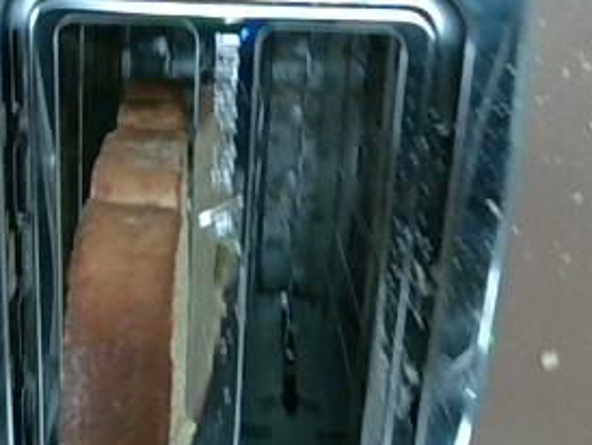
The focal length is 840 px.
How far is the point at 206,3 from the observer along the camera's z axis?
0.202 metres

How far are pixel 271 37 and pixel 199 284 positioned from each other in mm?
67

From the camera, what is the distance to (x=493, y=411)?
1.486 ft

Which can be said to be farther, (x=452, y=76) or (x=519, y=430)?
(x=519, y=430)

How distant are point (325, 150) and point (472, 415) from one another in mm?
89

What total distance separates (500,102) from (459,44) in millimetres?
18

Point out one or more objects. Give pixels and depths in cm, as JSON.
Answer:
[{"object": "toast", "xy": [126, 312], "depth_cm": 14.2}]

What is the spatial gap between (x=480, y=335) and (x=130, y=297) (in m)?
0.125

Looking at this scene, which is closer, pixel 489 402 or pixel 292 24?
pixel 292 24

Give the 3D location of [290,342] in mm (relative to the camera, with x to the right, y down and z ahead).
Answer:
(-2, 34, 239)

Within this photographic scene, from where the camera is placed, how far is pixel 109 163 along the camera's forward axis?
0.163 metres

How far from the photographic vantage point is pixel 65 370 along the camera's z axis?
0.143 meters

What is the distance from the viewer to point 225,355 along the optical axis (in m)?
0.240

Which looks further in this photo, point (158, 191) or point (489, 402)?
point (489, 402)

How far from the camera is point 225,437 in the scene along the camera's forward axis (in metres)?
0.248

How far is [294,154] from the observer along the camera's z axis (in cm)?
22.6

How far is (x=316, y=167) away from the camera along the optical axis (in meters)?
0.226

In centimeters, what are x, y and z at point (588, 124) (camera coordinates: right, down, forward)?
(13.3, -4.6, 40.6)
